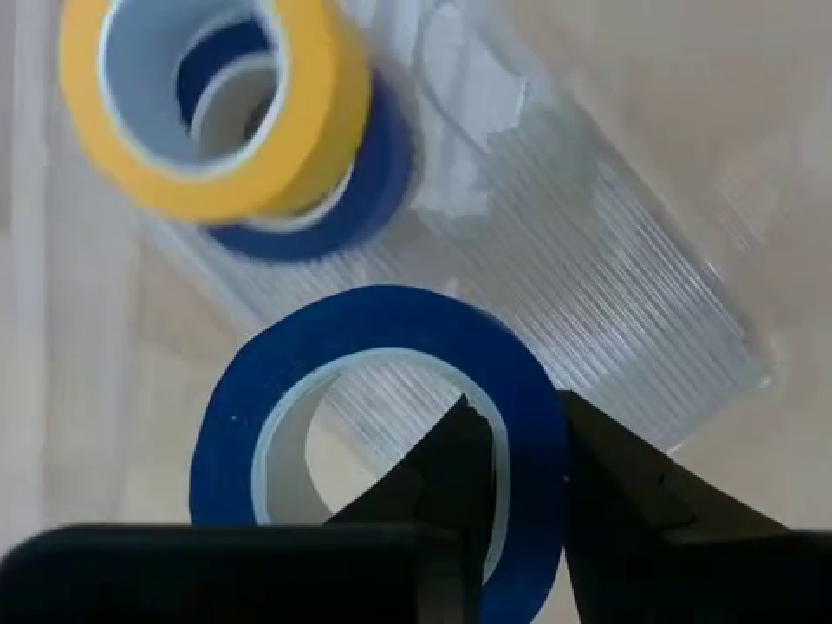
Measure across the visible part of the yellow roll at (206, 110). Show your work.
Actual span ≈ 6.4 cm
Opposite edges: (71, 110), (366, 110)
Span in the image = 366 - 71 = 295 px
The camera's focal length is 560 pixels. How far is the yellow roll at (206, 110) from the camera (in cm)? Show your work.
Distance = focal length × actual span / span in the image = 560 × 6.4 / 295 = 12.1 cm
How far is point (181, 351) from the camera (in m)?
0.192
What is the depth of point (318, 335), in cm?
9.5
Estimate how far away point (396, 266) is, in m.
0.177
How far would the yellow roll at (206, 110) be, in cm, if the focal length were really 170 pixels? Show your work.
Distance = focal length × actual span / span in the image = 170 × 6.4 / 295 = 3.7 cm
